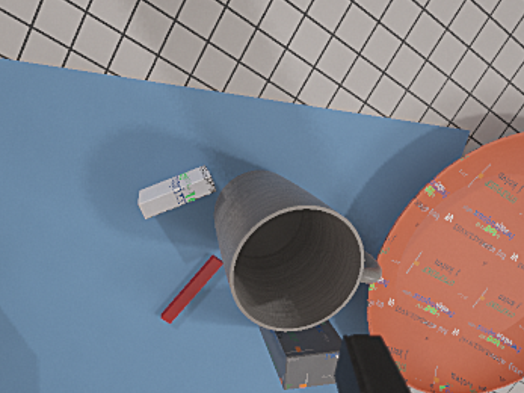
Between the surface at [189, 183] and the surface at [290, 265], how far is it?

0.097 m

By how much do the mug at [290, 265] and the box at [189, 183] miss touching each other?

0.010 m

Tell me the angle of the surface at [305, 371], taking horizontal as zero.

0 deg

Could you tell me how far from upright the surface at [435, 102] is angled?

90 deg

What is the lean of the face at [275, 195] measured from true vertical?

2 deg

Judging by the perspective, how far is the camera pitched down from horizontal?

68 deg

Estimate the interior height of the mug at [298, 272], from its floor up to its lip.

0.092 m

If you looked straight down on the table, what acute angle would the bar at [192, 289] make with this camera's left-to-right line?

47 deg

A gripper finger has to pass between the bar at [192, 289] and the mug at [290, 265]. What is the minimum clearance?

0.013 m

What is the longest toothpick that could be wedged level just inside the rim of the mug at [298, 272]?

0.074 m

